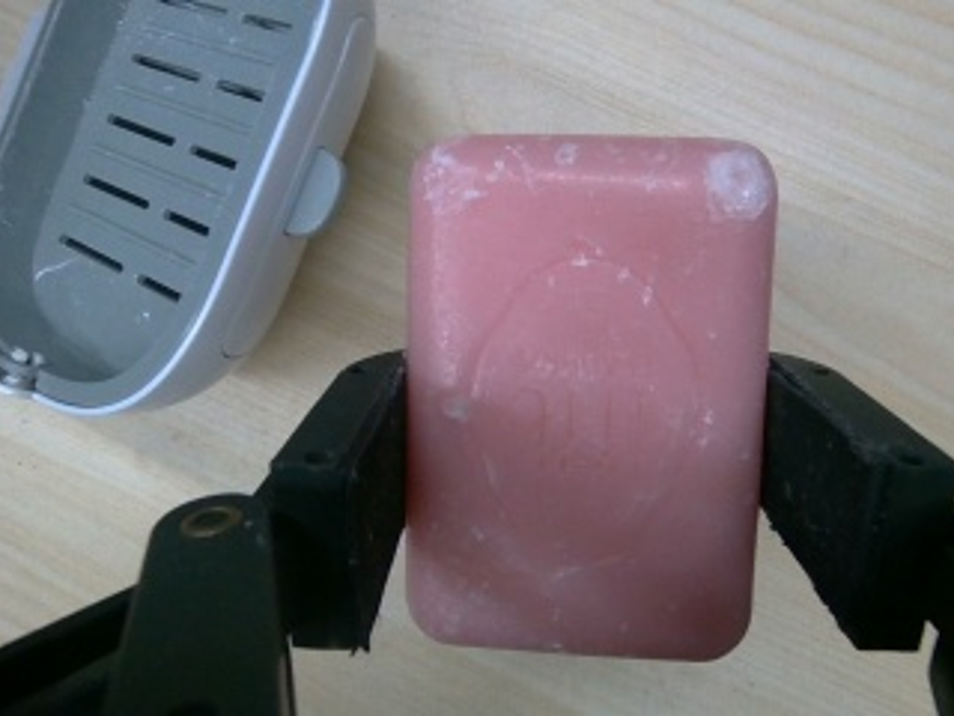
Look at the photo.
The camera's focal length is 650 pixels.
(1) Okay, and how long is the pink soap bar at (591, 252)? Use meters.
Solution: 0.070
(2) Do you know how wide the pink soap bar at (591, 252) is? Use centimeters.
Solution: 4.8
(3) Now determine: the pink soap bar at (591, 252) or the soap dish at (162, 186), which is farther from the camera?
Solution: soap dish
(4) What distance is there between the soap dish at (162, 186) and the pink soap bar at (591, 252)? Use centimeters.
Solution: 12.3
